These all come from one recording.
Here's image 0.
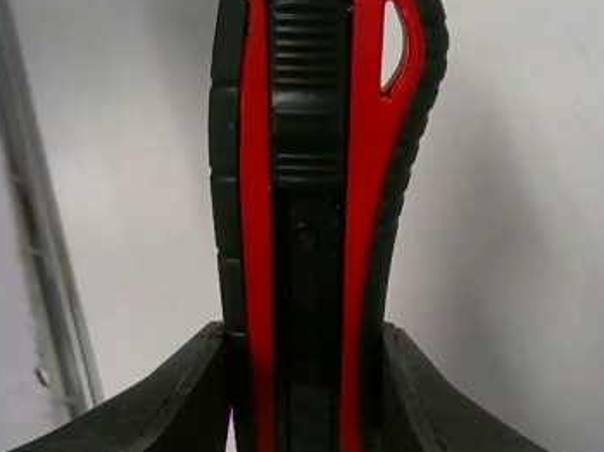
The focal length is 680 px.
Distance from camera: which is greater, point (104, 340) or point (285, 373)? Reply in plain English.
Given point (104, 340) and point (285, 373), the farther one from the lens is point (104, 340).
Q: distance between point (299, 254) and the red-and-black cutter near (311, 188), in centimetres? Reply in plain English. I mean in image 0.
The distance of point (299, 254) from the red-and-black cutter near (311, 188) is about 1.3 cm.
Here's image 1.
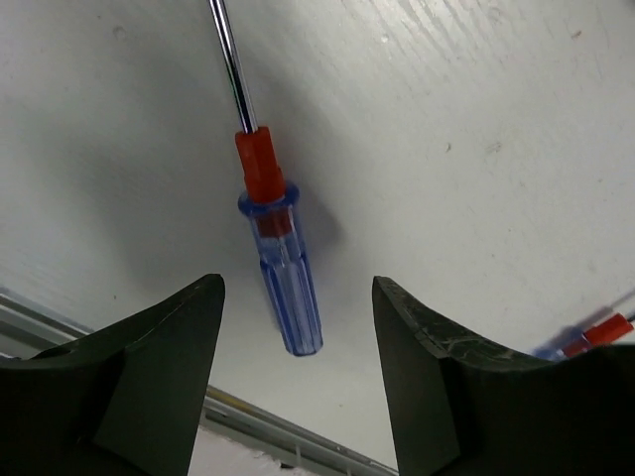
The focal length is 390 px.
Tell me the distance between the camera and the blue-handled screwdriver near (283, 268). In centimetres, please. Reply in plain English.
Along the camera's viewing axis, the blue-handled screwdriver near (283, 268) is 17.1 cm out.
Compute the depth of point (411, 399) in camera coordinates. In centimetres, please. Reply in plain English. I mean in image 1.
The camera is separated from point (411, 399) by 9.3 cm.
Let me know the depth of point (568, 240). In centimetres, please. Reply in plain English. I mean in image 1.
From where the picture was taken, point (568, 240) is about 19.6 cm away.
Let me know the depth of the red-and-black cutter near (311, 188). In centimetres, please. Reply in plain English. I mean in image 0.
The distance from the camera to the red-and-black cutter near (311, 188) is 12.1 cm.
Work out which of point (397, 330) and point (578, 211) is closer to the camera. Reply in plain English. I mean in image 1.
Between point (397, 330) and point (578, 211), the one that comes first in depth is point (397, 330).
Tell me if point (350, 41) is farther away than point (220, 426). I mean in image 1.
No
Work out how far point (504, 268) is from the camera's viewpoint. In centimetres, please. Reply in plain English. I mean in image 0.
From where the picture was taken, point (504, 268) is about 24.6 cm away.
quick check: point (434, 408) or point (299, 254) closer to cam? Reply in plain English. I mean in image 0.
Between point (434, 408) and point (299, 254), the one more in the foreground is point (434, 408).
